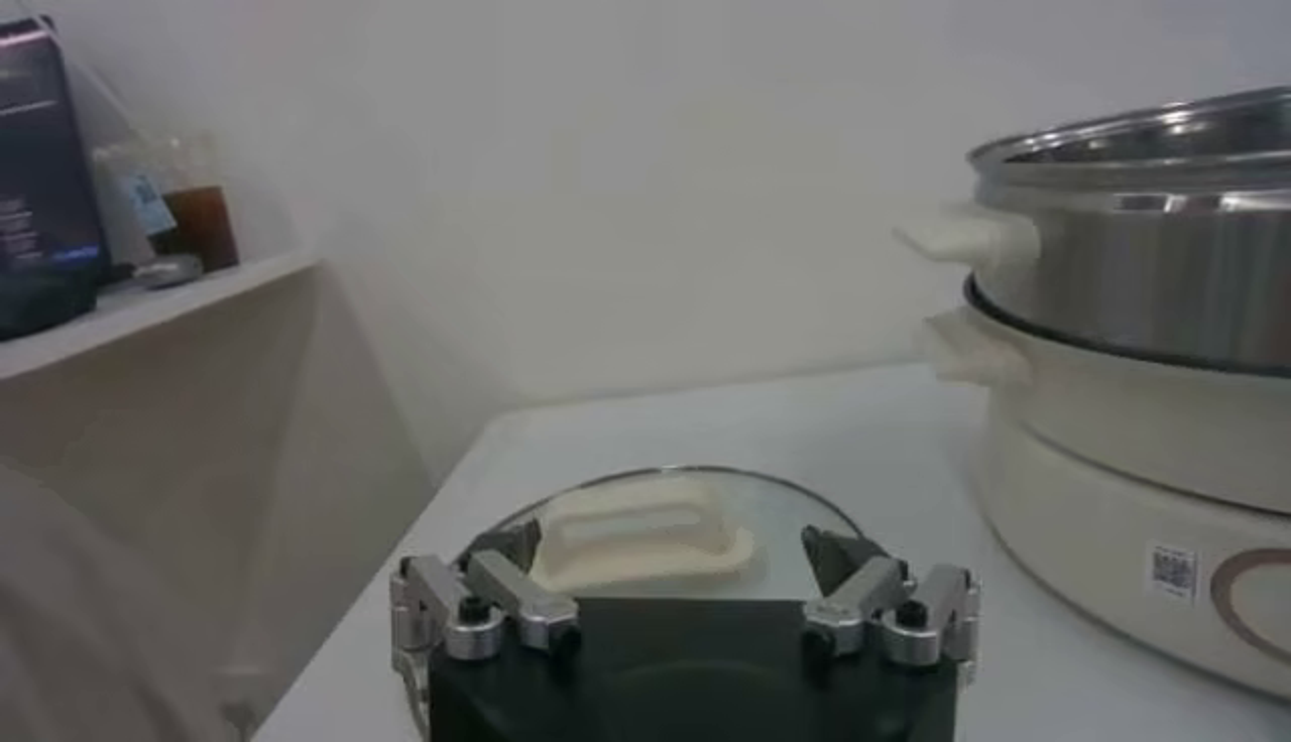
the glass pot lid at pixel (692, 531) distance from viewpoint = 38 cm.
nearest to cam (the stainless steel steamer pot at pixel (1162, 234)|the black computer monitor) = The stainless steel steamer pot.
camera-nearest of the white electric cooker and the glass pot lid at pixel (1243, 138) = The white electric cooker.
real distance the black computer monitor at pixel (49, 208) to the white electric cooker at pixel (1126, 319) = 90 cm.
